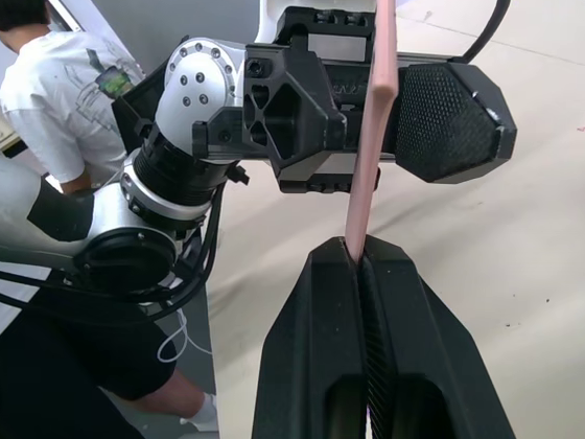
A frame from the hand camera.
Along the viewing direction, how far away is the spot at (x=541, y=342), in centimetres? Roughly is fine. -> 22 centimetres
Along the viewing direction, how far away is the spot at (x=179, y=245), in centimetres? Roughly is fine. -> 31 centimetres
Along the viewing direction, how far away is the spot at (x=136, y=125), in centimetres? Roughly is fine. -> 28 centimetres
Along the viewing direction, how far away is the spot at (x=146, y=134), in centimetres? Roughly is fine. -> 27 centimetres
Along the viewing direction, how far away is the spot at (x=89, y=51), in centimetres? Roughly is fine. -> 110 centimetres
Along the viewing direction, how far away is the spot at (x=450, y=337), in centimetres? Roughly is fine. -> 7 centimetres
